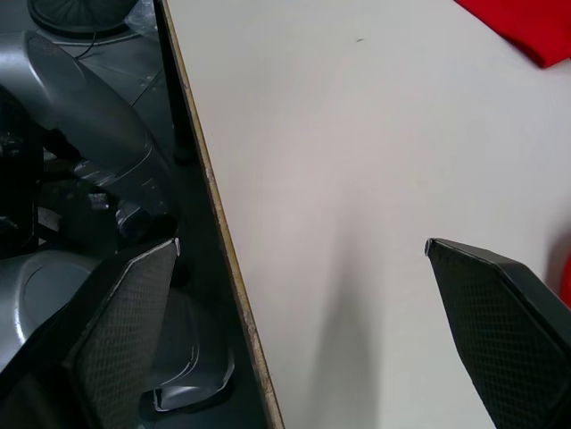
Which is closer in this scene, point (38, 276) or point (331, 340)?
point (331, 340)

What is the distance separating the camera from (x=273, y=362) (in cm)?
12.1

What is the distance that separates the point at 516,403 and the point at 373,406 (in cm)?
6.1

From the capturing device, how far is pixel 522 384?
0.063m

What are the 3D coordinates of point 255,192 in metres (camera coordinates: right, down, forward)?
(-0.013, -0.009, 0.158)

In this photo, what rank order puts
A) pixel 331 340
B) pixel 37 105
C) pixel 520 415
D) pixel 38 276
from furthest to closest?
1. pixel 37 105
2. pixel 38 276
3. pixel 331 340
4. pixel 520 415

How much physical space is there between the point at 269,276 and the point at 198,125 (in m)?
0.090

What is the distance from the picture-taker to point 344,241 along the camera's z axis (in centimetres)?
15.0

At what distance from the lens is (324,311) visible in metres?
0.132

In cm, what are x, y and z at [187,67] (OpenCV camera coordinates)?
(-5.7, -8.5, 20.2)

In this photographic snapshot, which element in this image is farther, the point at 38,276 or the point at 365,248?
the point at 38,276

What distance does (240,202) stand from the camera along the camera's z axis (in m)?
0.154

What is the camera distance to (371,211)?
160 mm

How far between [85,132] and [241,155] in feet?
0.914

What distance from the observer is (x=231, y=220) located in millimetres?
149

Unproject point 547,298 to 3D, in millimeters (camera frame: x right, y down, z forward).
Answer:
(47, 16, 63)

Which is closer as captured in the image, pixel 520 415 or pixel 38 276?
pixel 520 415

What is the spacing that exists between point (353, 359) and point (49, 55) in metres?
0.380

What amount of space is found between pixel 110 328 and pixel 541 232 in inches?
7.12

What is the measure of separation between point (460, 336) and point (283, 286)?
0.217ft

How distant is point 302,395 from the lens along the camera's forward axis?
0.116 meters

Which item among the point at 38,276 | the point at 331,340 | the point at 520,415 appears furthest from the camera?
the point at 38,276

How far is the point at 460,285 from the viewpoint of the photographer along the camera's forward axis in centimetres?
8.5
